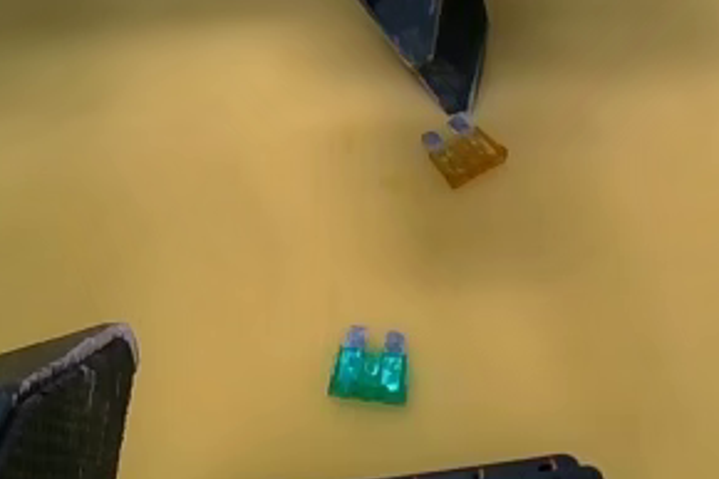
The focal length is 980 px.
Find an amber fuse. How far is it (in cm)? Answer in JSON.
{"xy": [469, 152], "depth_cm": 26.4}
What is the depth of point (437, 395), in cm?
23.3
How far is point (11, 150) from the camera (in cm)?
25.6
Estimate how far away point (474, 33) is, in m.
0.276
